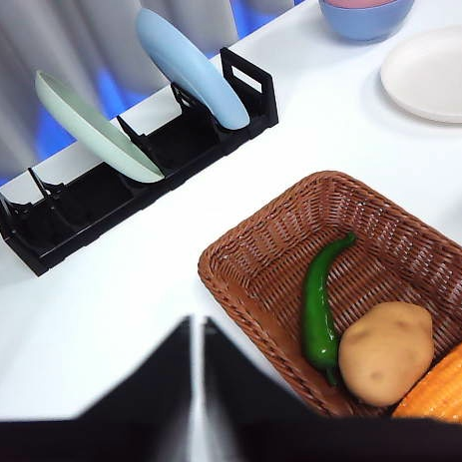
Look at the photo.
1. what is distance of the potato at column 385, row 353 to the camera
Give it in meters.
0.351 m.
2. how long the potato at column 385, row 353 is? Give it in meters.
0.090 m.
